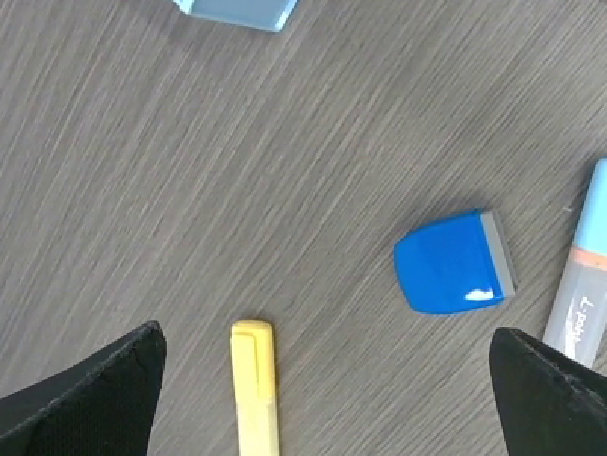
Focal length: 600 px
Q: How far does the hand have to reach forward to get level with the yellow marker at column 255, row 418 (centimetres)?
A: Looks like 6.1 centimetres.
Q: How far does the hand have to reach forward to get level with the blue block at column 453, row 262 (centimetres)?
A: Looks like 8.7 centimetres.
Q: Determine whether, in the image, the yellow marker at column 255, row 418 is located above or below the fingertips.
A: The yellow marker at column 255, row 418 appears below the fingertips in the image.
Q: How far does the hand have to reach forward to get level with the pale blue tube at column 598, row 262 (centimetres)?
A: Looks like 7.5 centimetres.
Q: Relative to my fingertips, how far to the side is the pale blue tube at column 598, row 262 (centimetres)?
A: From here, 10.9 centimetres to the right.
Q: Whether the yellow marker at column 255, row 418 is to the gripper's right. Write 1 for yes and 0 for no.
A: 0
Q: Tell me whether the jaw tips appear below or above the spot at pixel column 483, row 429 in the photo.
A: In the photo, the jaw tips are above the spot at pixel column 483, row 429.
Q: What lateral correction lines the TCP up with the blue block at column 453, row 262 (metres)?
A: It comes to 0.052 metres to the right.
